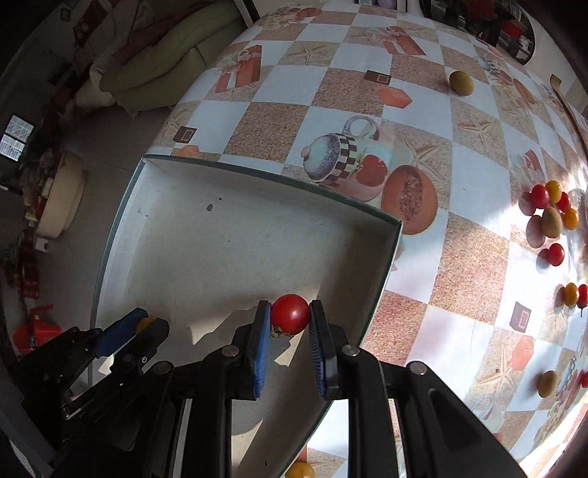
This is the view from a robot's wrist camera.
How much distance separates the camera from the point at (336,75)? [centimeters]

17.1

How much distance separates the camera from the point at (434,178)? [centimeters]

13.4

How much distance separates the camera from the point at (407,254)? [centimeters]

13.2

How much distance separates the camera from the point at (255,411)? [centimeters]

13.4

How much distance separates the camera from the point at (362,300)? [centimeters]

13.3

